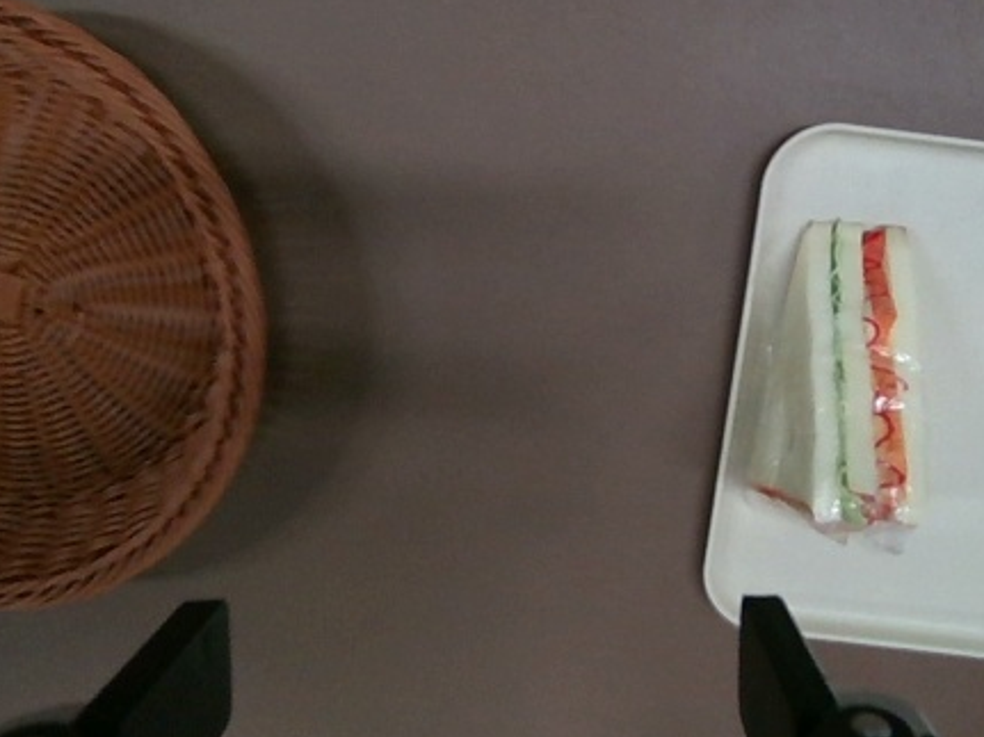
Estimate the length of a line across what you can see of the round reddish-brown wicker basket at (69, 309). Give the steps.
Real size ≈ 27.0 cm
Opposite edges: (69, 23), (69, 598)
Apparent size = 598 - 23 = 575 px
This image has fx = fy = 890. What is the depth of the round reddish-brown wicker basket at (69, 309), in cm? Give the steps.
Depth = focal length * real size / apparent size = 890 * 27.0 / 575 = 41.8 cm
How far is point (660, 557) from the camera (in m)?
0.47
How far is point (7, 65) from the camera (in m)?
0.41
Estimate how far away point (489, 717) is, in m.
0.49
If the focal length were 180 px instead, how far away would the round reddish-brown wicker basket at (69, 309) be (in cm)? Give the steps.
Depth = focal length * real size / apparent size = 180 * 27.0 / 575 = 8.5 cm
